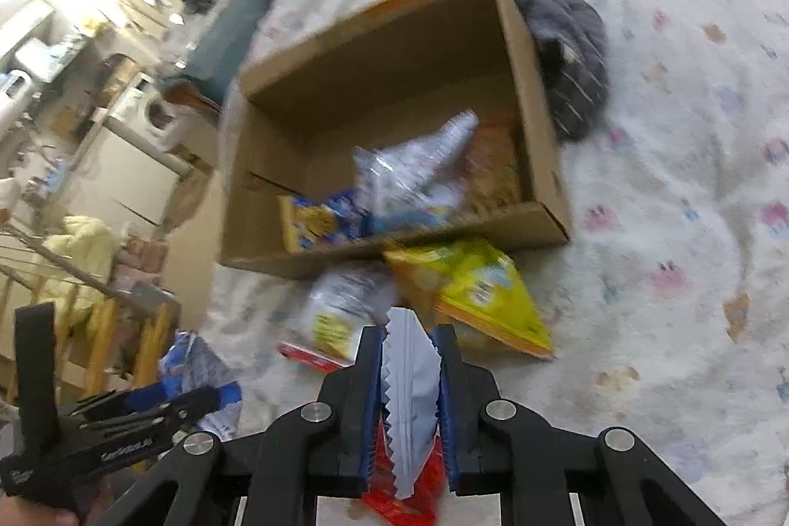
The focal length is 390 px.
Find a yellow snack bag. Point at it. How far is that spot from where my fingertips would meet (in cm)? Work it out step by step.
Where the fingertips would meet: pixel (411, 346), depth ≈ 12.9 cm
Yellow snack bag: pixel (484, 293), depth ≈ 19.8 cm
Ahead = object depth - fingertip depth = 19.8 - 12.9 = 6.9 cm
Right of the fingertips ≈ 3.9 cm
Down from the fingertips ≈ -0.8 cm
Total distance = sqrt(ahead^2 + right^2 + down^2) = sqrt(6.9^2 + 3.9^2 + (-0.8)^2) = 8.0 cm
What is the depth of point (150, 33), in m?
2.226
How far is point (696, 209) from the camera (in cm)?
20.5
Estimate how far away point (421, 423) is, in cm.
8.6
